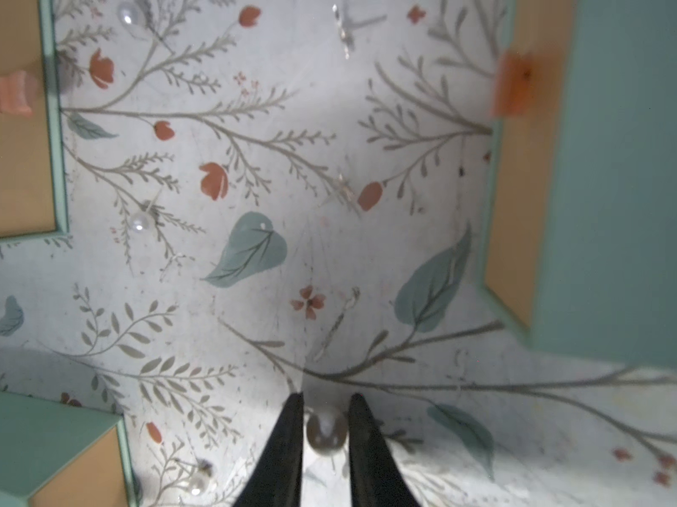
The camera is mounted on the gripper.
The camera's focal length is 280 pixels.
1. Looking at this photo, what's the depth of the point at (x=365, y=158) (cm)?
It's roughly 8.3 cm from the lens.
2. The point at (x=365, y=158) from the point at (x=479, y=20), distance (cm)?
approx 4.1 cm
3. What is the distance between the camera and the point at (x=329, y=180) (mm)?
Approximately 86 mm.
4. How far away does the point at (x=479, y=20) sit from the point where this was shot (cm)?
7.1 cm from the camera.
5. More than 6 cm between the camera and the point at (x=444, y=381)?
yes
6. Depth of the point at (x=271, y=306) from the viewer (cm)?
About 9.8 cm from the camera.
